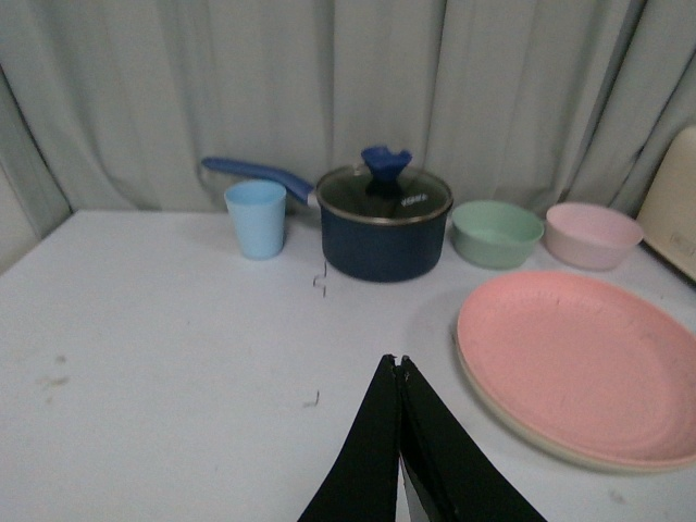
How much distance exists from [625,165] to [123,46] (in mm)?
674

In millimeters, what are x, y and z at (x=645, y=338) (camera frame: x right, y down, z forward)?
(302, 72, 436)

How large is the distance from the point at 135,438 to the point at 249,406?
0.093m

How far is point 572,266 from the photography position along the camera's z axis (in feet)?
1.884

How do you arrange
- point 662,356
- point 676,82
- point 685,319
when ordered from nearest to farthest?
point 662,356, point 685,319, point 676,82

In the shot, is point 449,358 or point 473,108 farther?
point 473,108

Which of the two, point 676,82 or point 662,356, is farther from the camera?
point 676,82

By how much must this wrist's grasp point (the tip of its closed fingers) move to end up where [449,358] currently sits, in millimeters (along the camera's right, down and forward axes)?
(91, 68, 325)

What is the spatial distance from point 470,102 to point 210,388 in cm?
45.3

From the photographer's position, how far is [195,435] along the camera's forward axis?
35.3 cm

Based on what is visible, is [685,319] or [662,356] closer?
[662,356]

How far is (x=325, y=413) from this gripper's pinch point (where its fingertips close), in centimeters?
29.0

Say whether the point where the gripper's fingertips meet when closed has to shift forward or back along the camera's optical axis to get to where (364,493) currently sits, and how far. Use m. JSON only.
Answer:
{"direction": "back", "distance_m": 0.040}

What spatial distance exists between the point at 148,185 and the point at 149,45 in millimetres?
199

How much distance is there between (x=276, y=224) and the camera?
55.0cm

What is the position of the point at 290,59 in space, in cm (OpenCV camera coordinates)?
(-6.8, -25.1, 52.0)

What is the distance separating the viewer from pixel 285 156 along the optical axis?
59.8 cm

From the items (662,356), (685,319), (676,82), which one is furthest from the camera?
(676,82)

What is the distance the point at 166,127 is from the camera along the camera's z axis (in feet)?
1.861

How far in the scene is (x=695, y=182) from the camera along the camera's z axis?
1.743ft

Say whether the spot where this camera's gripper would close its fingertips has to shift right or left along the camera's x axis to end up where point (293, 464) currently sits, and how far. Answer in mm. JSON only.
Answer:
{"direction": "left", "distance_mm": 51}

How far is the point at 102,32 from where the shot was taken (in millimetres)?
502

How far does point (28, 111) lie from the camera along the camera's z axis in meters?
0.552

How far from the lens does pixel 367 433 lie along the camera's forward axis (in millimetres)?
73

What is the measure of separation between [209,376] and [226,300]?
11.4 cm

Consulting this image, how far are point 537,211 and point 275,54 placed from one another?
0.433 metres

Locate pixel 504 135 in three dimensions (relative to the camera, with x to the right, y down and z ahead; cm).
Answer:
(20.9, -17.7, 57.8)
